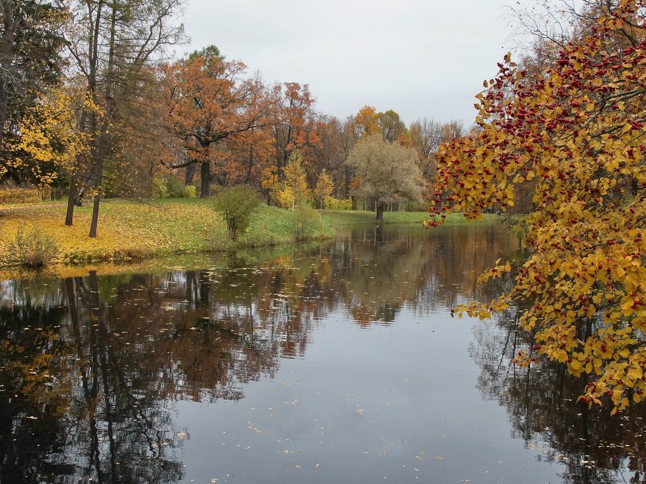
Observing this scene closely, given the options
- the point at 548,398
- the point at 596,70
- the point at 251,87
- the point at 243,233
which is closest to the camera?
the point at 596,70

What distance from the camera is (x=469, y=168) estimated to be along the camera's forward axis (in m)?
3.90

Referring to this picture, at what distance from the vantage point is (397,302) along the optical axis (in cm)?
1480

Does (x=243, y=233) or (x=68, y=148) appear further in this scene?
(x=243, y=233)

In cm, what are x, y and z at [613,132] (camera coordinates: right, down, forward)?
(208, -79, 402)

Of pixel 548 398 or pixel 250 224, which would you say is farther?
pixel 250 224

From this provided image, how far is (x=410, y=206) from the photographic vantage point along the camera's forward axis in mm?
66506

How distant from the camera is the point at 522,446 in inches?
254

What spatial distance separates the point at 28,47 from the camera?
20650 mm

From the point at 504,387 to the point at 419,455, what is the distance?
9.24ft

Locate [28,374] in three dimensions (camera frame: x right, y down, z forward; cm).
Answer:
(-435, 196, 808)

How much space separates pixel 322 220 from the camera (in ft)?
133

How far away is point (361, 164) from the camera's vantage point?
167 ft

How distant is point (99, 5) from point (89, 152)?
5.75 meters

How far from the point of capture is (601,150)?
3.89m

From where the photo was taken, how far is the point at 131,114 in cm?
2264

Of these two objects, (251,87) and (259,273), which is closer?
(259,273)

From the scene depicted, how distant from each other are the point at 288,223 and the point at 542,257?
31277mm

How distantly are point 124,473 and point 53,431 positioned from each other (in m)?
1.31

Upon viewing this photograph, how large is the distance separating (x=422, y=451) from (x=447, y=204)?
11.1 feet

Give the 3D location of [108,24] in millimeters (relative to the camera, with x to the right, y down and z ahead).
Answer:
(-8603, -8746, 22005)

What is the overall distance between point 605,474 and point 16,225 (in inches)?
861

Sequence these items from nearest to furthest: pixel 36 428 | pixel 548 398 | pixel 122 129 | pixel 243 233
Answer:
pixel 36 428
pixel 548 398
pixel 122 129
pixel 243 233
